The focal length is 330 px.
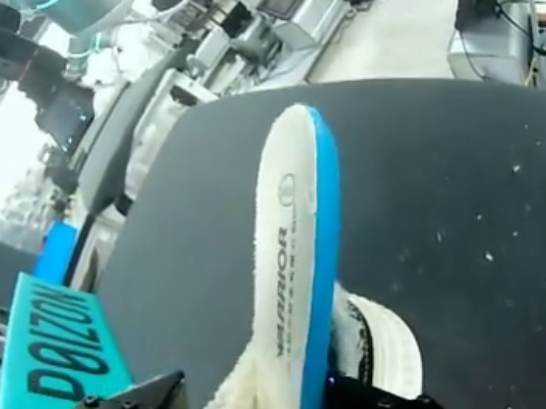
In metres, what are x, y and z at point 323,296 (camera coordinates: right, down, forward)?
(0.016, 0.028, 0.096)

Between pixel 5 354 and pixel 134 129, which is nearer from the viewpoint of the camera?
pixel 5 354

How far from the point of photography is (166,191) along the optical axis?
1.506ft

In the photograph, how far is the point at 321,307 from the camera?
96mm

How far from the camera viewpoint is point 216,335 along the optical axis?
246mm

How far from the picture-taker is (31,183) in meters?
4.078

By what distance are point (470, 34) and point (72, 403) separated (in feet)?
3.574

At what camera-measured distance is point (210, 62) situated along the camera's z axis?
112.56 inches

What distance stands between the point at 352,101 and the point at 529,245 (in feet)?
0.580

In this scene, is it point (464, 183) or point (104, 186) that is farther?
point (104, 186)

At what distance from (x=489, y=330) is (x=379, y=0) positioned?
2.137 meters

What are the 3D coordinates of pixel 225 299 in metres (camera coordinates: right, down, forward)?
(-0.038, 0.077, 0.256)

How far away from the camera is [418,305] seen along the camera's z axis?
5.81 inches

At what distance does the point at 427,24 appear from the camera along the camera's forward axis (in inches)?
51.39

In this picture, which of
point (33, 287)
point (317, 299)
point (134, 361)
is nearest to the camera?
point (317, 299)

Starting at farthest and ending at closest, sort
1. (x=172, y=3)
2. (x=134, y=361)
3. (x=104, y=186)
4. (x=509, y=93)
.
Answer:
(x=172, y=3)
(x=104, y=186)
(x=134, y=361)
(x=509, y=93)

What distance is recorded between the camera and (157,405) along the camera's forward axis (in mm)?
75

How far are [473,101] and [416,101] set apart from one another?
4.3 cm

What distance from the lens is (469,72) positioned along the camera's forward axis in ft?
2.450

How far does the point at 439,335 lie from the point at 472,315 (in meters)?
0.019

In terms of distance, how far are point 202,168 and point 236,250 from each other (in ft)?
0.531

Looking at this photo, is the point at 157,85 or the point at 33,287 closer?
the point at 33,287

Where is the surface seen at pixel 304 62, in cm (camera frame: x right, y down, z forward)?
(18.2, -80.9, 173.0)
